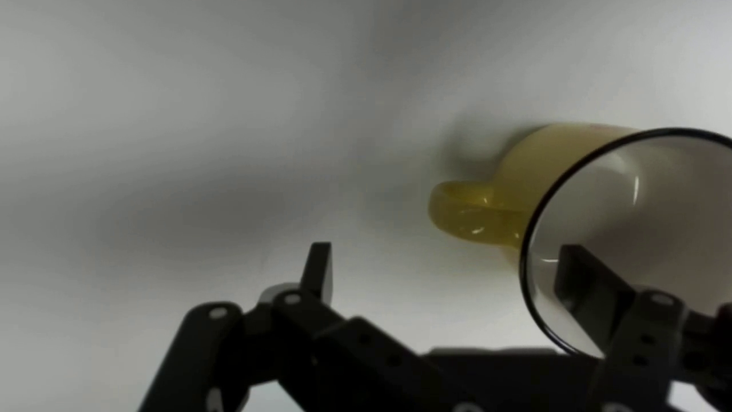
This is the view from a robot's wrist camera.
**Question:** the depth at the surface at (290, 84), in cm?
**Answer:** 22.7 centimeters

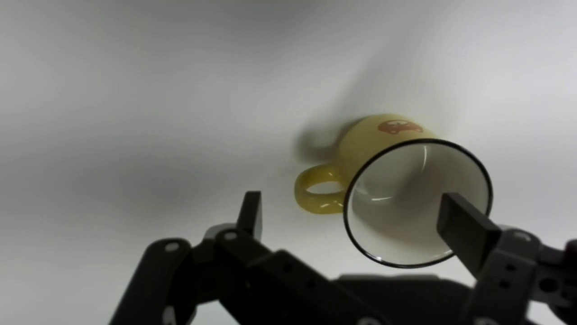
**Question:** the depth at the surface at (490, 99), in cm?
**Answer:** 27.3 centimeters

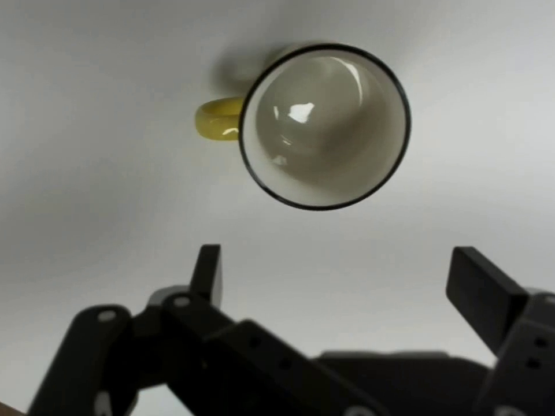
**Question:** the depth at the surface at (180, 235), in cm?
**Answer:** 37.5 centimeters

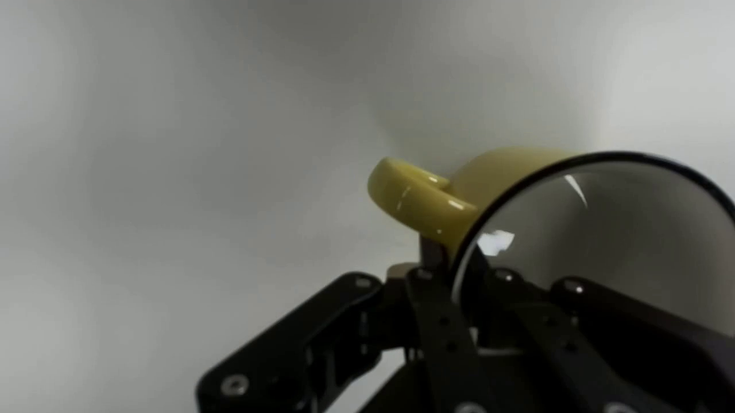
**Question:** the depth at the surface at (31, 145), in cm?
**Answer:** 21.2 centimeters

